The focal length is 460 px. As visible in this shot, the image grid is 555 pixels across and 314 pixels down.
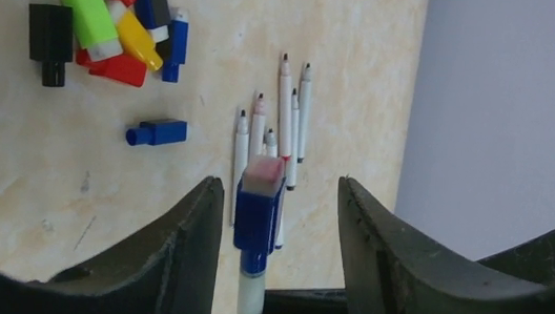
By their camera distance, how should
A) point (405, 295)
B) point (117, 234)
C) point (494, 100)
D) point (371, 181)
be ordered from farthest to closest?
point (494, 100) → point (371, 181) → point (117, 234) → point (405, 295)

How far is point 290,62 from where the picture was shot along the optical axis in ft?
1.217

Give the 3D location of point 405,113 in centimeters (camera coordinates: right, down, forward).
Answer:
(20.2, -6.9, 71.4)

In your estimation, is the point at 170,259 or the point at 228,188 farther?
the point at 228,188

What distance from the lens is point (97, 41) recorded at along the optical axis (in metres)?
0.189

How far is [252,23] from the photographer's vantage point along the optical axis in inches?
12.33

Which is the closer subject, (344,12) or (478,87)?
(344,12)

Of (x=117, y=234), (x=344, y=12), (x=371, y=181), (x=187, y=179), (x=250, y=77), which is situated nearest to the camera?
(x=117, y=234)

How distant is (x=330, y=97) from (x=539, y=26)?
0.463 metres

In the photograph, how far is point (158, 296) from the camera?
6.5 centimetres

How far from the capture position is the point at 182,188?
0.282 meters

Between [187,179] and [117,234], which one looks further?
[187,179]

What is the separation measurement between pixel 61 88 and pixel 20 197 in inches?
1.96

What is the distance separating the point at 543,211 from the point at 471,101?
0.663ft

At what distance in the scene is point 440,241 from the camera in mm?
766

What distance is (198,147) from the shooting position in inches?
11.35

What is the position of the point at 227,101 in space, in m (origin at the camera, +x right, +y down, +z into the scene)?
(-0.034, -0.038, 0.306)

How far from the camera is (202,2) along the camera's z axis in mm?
265

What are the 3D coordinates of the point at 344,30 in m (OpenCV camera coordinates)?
(0.067, -0.128, 0.451)

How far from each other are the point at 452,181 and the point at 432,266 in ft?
2.394

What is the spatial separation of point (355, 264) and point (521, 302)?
0.064 metres

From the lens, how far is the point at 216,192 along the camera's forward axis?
0.430 ft

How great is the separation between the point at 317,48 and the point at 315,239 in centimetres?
19.9
